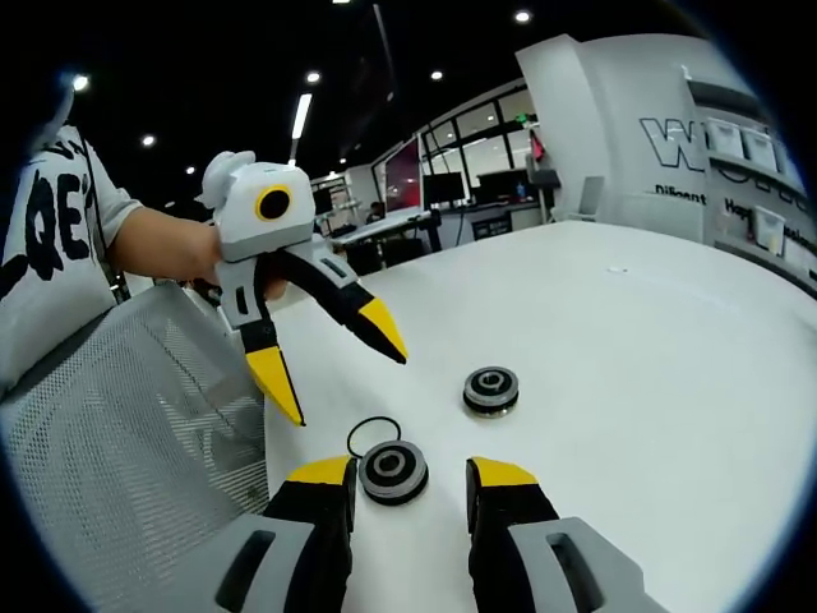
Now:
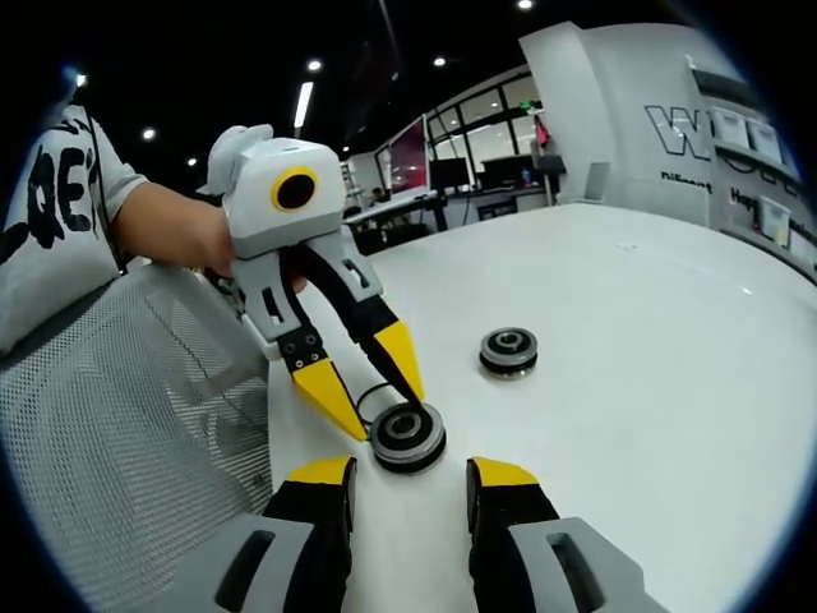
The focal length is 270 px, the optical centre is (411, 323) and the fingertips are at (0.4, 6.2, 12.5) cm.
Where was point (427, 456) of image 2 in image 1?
[411, 492]
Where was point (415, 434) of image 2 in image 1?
[399, 473]
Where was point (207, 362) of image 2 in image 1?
[200, 377]
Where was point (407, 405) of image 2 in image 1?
[393, 443]
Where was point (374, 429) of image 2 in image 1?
[363, 465]
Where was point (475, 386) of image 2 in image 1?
[458, 423]
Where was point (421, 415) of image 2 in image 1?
[405, 454]
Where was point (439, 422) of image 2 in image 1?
[421, 460]
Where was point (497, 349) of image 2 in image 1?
[479, 390]
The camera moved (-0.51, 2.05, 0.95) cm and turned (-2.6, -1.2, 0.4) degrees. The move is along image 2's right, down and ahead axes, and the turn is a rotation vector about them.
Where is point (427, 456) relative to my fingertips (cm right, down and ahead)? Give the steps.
Match in image 1: (411, 492)
Lens distortion: too large to triangulate
Depth ≈ 12.5 cm
Right of the camera ≈ 0.8 cm
Down from the camera ≈ 6.7 cm
From the fingertips = (right, down, depth) − fingertips = (0.8, 6.7, 12.5) − (0.4, 6.2, 12.5) = (0.4, 0.5, 0.0) cm
Between the fingers? yes
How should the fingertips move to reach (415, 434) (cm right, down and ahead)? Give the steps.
Match in image 1: (399, 473)
Lens distortion: too large to triangulate
Depth ≈ 13.2 cm
Right of the camera ≈ 0.2 cm
Down from the camera ≈ 5.8 cm
From the fingertips = (right, down, depth) − fingertips = (0.2, 5.8, 13.2) − (0.4, 6.2, 12.5) = (-0.2, -0.4, 0.7) cm
Between the fingers? maybe
